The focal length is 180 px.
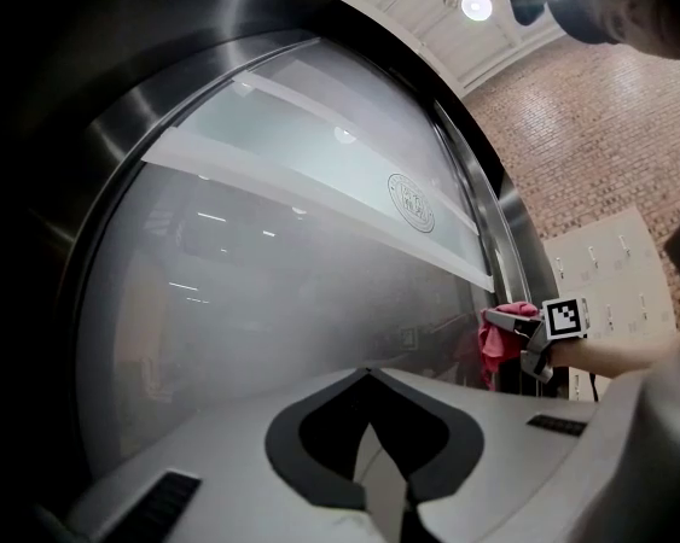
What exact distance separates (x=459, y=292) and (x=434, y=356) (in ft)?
0.548

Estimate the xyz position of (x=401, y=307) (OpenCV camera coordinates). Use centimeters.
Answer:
(8.3, 4.8, 23.3)

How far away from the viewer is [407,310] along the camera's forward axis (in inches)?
9.39

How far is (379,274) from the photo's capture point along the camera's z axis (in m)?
0.227

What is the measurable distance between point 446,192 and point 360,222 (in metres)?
0.400

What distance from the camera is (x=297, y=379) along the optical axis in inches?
5.71

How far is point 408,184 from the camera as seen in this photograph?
1.124ft

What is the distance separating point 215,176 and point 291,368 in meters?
0.191

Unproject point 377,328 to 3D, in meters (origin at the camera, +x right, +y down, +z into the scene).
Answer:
(0.043, 0.067, 0.202)

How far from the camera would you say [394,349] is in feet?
0.682

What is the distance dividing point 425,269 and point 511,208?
5.094 ft

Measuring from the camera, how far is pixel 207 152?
146mm

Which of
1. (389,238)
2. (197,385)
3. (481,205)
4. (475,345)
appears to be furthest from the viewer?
(481,205)

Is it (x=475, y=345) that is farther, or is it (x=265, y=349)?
(x=475, y=345)

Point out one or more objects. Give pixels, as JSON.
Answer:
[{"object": "brick wall", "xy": [604, 134]}]

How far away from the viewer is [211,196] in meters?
0.143

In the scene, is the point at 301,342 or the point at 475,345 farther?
the point at 475,345

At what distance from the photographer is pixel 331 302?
0.181 meters
